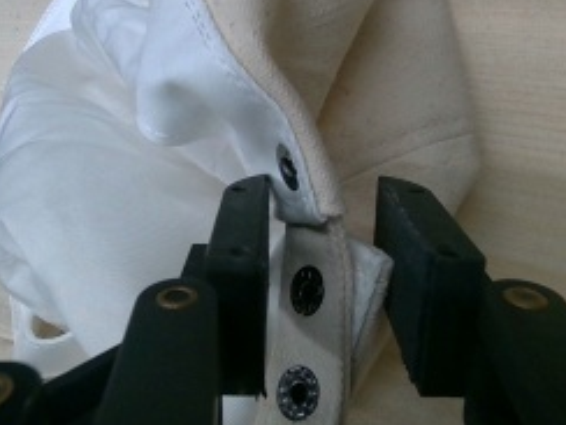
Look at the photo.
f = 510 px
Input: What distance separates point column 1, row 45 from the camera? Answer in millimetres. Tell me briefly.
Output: Approximately 211 millimeters.
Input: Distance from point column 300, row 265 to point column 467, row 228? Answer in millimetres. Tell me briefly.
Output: Approximately 70 millimeters.
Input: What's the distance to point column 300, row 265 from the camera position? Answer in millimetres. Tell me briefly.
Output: Its depth is about 92 millimeters.
